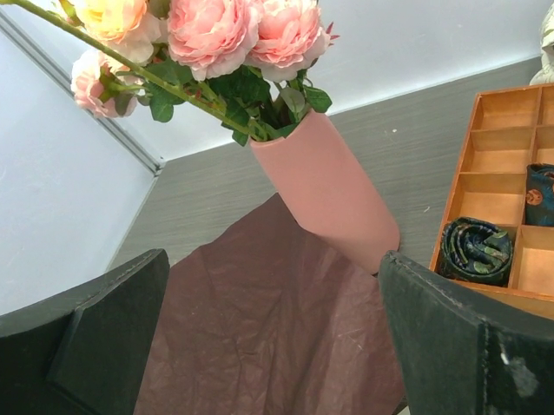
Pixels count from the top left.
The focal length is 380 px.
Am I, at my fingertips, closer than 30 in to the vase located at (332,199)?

yes

